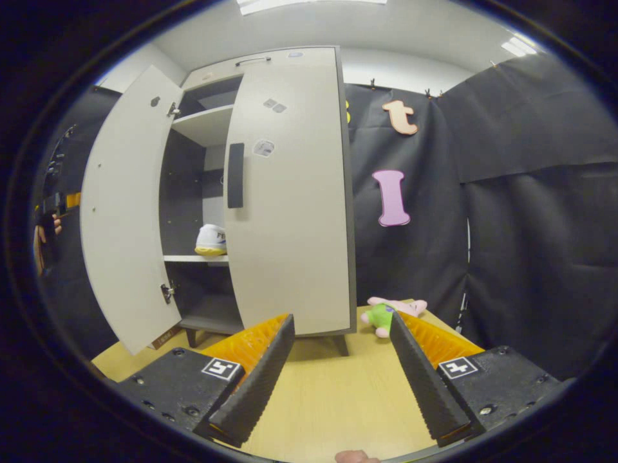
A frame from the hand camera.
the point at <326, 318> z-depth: 44 centimeters
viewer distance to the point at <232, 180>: 38 centimeters
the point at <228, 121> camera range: 53 centimeters
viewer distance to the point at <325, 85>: 40 centimeters
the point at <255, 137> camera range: 40 centimeters
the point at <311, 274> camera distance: 44 centimeters
